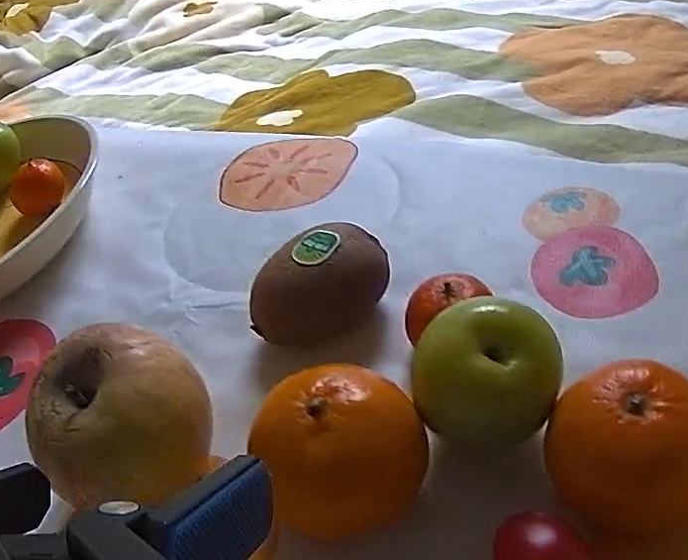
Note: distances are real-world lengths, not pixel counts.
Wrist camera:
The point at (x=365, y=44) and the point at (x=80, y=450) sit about 82.9cm from each other.
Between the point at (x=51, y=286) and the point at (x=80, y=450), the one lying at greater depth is the point at (x=51, y=286).
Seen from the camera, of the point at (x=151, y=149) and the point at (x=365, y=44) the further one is the point at (x=365, y=44).
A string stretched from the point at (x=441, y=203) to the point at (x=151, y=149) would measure 21.5cm.
